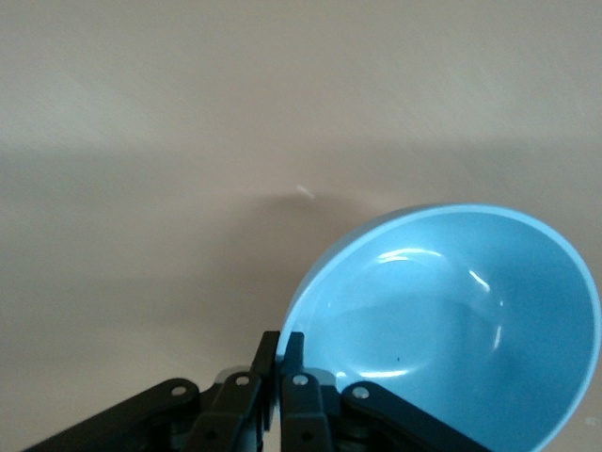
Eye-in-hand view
Along the viewing direction, how far away is the spot at (476, 342)?
1: 6.7 inches
2: 3.4 inches
3: 4.7 inches
4: 2.4 inches
1

Which sits in front relative to the camera, the blue bowl @ (451, 319) or the spot at (39, 368)?
1: the spot at (39, 368)
2: the blue bowl @ (451, 319)
2

Between the spot at (39, 368) and the blue bowl @ (451, 319), how far is it?
1: 10.2 inches
2: 5.0 inches
1

What's the camera's distance to the spot at (123, 418)?
1: 6.7 inches
2: 4.0 inches
2

Distance from the spot at (418, 374) to the spot at (123, 418)?
1: 1.9 inches
2: 3.1 inches
3: 5.1 inches
4: 1.2 inches
3

Guess how far the spot at (60, 251) is from the lens.
1: 5.8 inches
2: 8.8 inches
2

Need the camera-distance difference: the spot at (166, 70) minus the spot at (418, 374).
1: 1.1 inches
2: 2.4 inches
1

